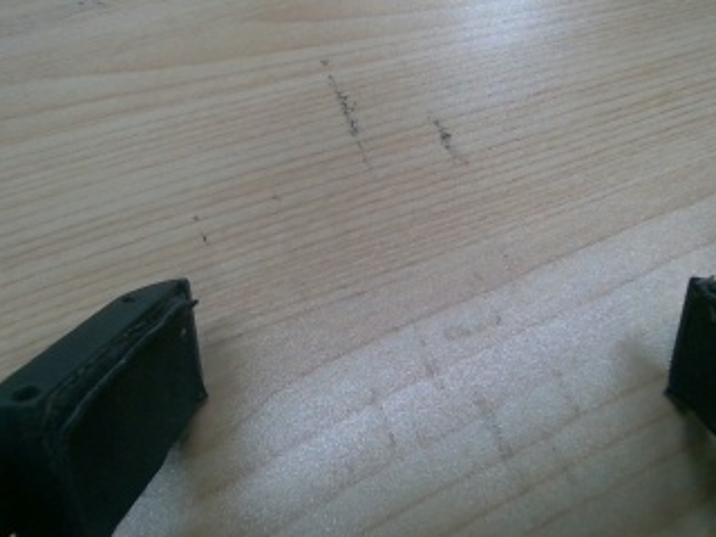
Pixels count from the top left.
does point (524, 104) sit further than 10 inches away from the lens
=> No.
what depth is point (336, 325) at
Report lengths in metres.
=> Roughly 0.107 metres from the viewpoint.
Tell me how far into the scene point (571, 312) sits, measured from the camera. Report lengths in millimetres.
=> It's roughly 105 millimetres from the lens.
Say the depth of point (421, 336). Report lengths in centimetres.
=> 10.4 centimetres or so.
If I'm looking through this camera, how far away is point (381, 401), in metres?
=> Roughly 0.099 metres from the viewpoint.
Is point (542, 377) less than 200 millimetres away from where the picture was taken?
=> Yes.
